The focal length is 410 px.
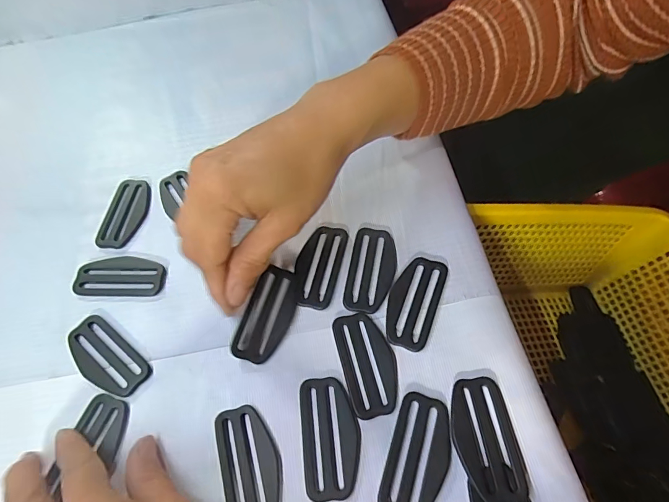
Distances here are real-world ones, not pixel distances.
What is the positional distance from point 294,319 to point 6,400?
0.573 ft

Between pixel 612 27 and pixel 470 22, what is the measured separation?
0.088 meters

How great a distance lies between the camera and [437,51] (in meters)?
0.242

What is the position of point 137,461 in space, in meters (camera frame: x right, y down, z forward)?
(-0.097, 0.104, 0.195)

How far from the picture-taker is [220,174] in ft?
0.644

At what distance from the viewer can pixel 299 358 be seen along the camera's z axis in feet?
0.776

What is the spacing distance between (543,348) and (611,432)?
0.276ft

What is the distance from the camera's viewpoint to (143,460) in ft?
0.646

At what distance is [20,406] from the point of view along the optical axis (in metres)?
0.229

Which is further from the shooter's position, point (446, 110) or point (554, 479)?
point (446, 110)

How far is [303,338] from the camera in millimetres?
243

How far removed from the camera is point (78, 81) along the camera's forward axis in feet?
1.236

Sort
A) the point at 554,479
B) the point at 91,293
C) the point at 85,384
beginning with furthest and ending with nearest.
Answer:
the point at 91,293 > the point at 85,384 > the point at 554,479

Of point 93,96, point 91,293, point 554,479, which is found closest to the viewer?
point 554,479

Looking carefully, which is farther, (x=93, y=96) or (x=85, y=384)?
(x=93, y=96)

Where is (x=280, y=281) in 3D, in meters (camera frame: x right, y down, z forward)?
(-0.034, 0.019, 0.256)

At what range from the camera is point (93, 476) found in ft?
0.563

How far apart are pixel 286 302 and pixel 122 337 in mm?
103

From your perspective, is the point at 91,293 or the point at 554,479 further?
the point at 91,293

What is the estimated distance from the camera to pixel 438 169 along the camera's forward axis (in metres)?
0.308

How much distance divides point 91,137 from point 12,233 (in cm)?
9.8

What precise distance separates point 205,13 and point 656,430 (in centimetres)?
56.9

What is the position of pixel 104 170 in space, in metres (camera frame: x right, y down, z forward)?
(-0.181, -0.063, 0.320)
